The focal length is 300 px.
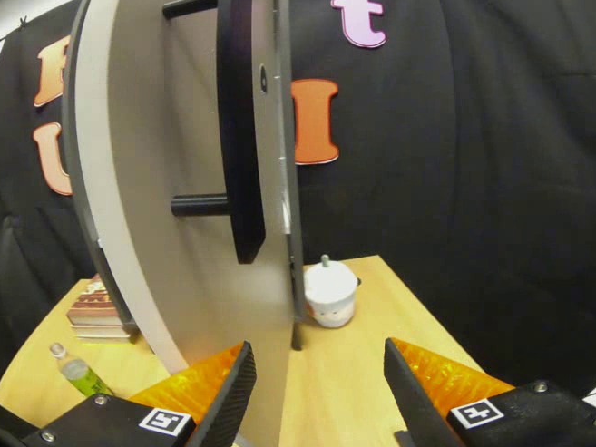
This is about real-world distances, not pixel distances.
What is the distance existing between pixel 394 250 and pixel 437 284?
327 millimetres

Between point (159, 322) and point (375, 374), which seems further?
point (375, 374)

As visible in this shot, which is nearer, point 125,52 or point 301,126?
point 125,52

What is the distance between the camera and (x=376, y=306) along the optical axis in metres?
0.77

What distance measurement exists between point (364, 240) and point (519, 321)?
2.259 ft

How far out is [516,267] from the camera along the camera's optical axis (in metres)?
0.76

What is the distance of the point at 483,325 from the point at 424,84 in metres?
1.09

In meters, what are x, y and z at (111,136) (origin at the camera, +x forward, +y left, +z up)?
(0.082, 0.067, 0.034)

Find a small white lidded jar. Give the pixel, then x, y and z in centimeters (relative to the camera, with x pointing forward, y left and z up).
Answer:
(330, 294), at (66.5, -7.6, -19.1)

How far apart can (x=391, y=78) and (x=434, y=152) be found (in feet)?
1.18

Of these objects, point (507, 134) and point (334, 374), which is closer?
point (334, 374)

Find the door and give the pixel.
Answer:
(155, 180)

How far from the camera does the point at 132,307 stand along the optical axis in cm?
10.8

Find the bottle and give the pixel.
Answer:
[76,371]

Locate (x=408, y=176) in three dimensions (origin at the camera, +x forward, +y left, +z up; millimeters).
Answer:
(1008, -411, 197)

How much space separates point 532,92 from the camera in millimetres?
583

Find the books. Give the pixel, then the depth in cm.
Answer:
(96, 312), 57.5 cm

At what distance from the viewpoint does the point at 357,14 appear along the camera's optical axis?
77.9cm

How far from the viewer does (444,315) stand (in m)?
1.15

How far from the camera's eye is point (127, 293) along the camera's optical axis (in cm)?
10.5

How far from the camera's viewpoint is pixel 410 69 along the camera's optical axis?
34.50 inches
